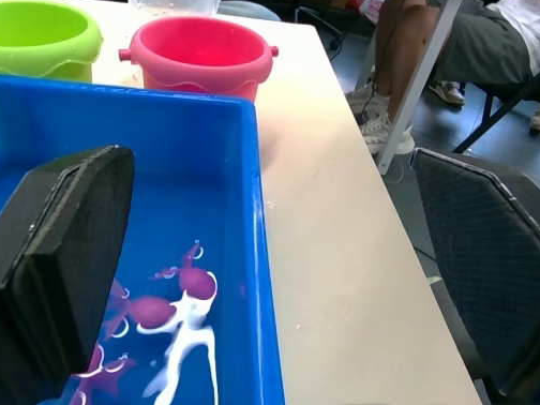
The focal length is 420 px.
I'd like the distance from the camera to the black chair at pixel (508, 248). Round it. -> I'd estimate 0.07 meters.
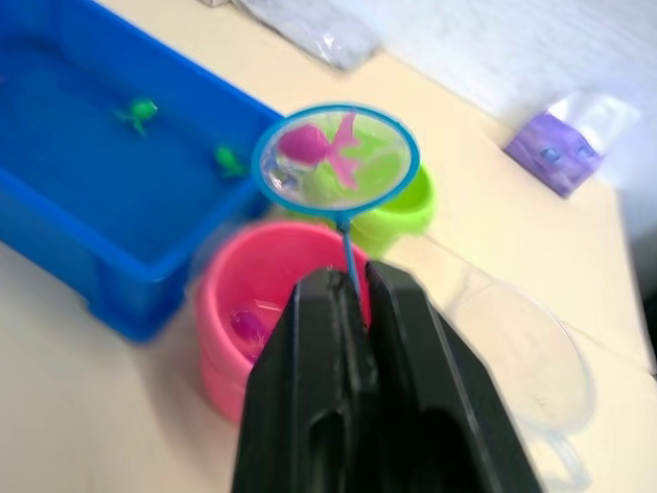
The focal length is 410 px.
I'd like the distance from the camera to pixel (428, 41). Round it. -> I'd estimate 0.71 meters.
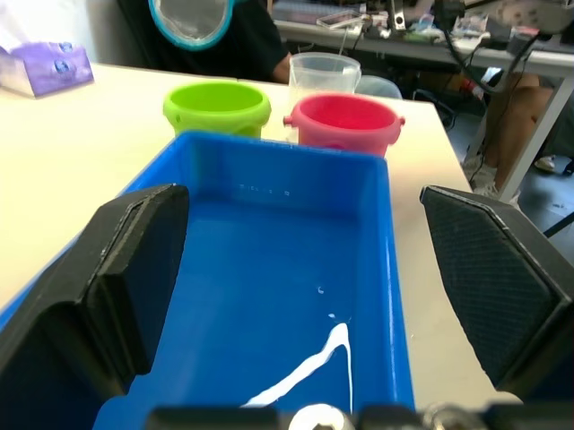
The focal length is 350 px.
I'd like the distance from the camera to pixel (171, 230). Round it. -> I'd estimate 0.08 meters.
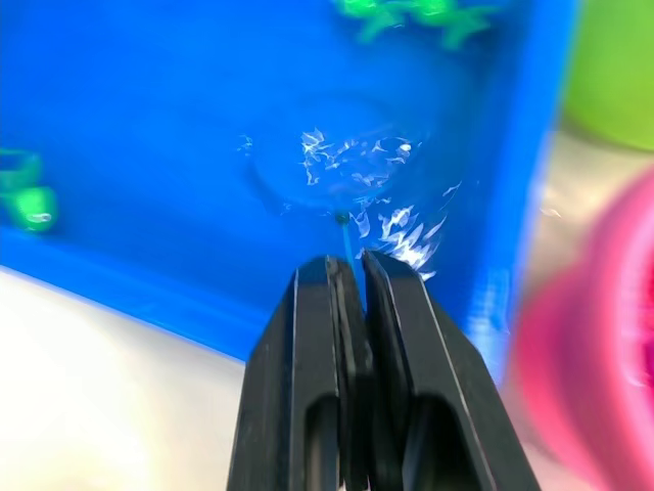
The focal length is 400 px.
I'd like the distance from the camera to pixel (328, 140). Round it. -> I'd estimate 0.17 meters.
